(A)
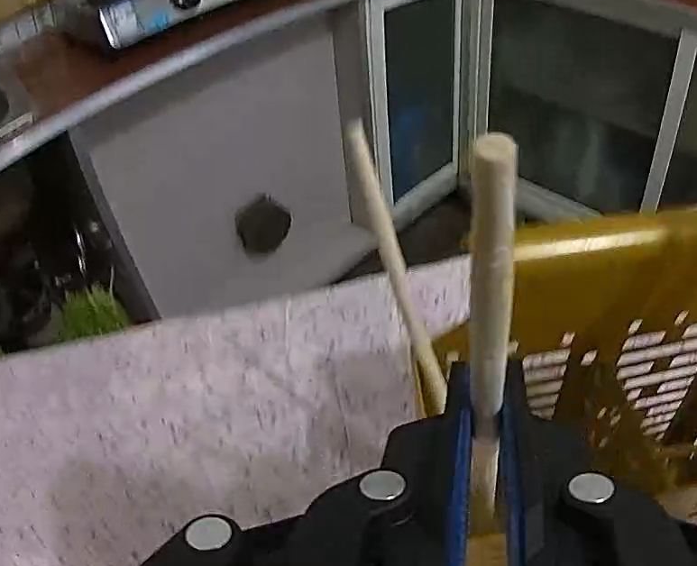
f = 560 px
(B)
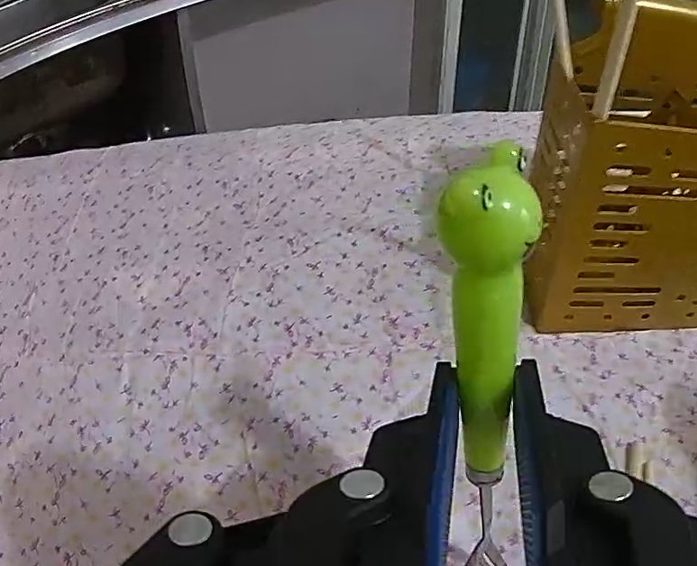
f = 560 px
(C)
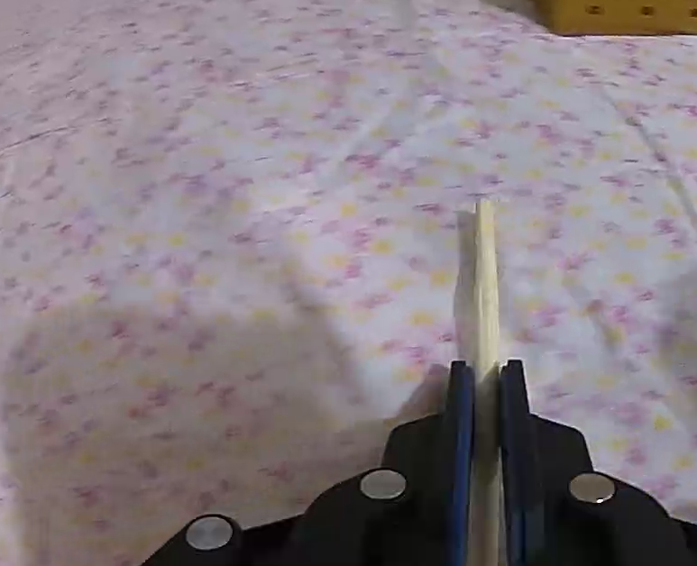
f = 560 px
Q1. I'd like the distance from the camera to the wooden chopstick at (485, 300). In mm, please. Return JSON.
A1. {"value_mm": 134}

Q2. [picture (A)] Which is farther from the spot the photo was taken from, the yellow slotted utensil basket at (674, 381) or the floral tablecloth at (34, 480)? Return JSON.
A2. {"value": "floral tablecloth"}

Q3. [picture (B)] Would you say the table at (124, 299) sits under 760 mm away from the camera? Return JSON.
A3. {"value": true}

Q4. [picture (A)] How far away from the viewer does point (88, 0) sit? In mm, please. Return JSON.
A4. {"value_mm": 788}

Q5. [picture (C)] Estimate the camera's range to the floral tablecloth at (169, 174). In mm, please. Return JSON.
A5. {"value_mm": 174}

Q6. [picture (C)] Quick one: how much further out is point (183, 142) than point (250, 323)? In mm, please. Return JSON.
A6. {"value_mm": 33}

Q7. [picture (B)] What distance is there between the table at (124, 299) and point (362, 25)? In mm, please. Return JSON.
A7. {"value_mm": 950}

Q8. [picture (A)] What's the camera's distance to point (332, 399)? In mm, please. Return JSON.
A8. {"value_mm": 326}

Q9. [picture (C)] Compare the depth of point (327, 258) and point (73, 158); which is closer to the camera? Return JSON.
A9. {"value": "point (327, 258)"}

